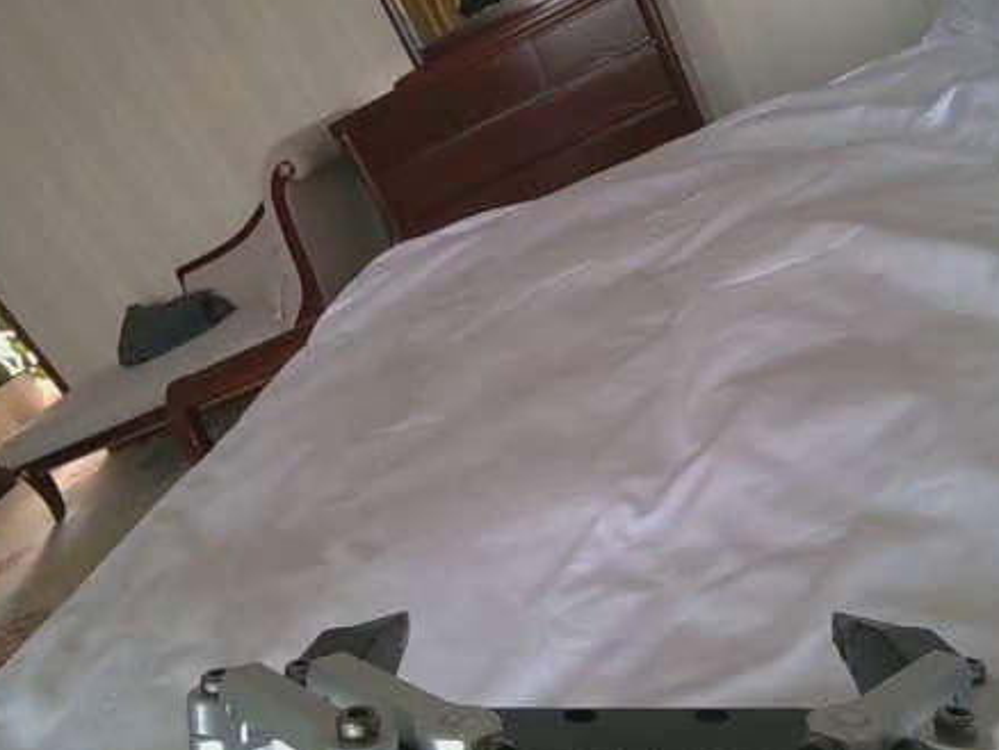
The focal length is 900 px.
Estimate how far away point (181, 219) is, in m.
3.80
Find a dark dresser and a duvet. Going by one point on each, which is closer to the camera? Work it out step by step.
Dark dresser: pixel (534, 101), depth: about 290.3 cm
Duvet: pixel (774, 329), depth: about 65.6 cm
Compare the depths: 65.6 < 290.3
Answer: duvet
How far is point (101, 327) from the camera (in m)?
4.12
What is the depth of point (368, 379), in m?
1.01
